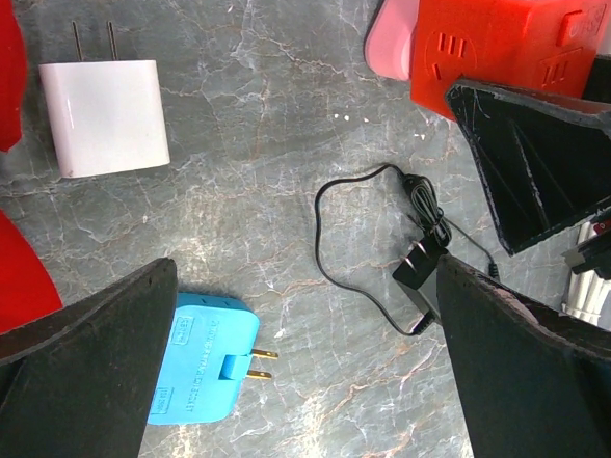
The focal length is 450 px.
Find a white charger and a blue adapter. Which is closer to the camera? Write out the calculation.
White charger: pixel (103, 93), depth ~ 16.7 cm
Blue adapter: pixel (210, 353), depth ~ 22.7 cm
Comparison: 16.7 < 22.7
Closer: white charger
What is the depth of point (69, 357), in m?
0.08
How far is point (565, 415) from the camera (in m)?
0.07
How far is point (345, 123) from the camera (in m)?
0.26
